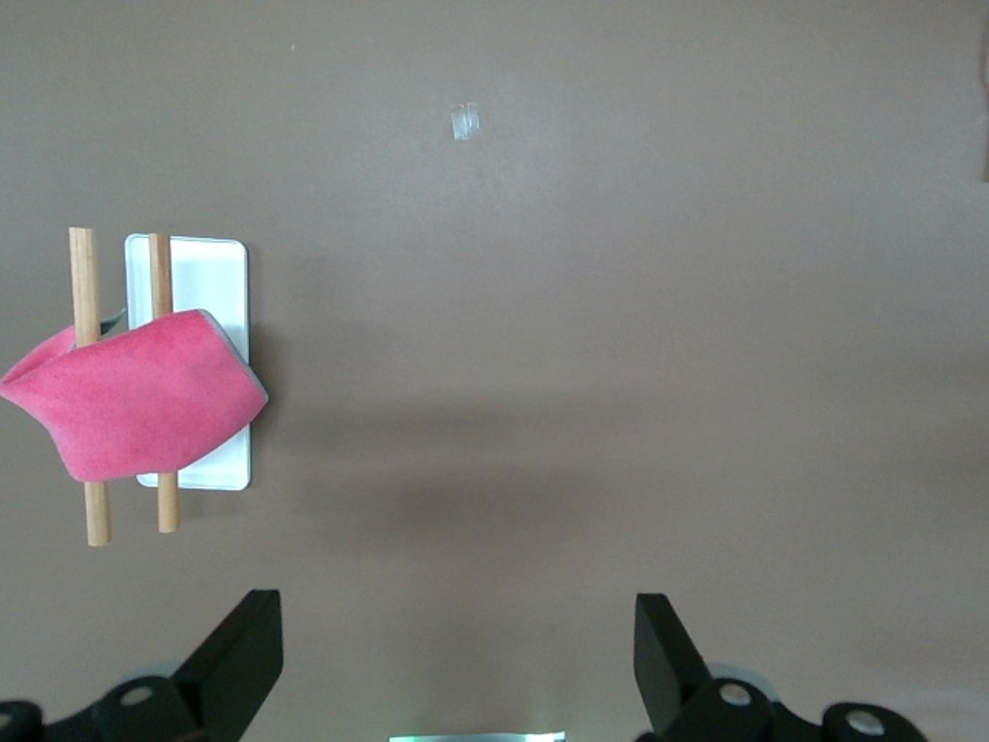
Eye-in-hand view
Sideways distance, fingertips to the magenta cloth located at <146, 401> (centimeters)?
25 cm to the left
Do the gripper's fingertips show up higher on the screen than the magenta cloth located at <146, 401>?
no
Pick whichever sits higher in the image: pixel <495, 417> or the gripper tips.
pixel <495, 417>
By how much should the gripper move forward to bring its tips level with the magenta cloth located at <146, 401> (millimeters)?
284 mm
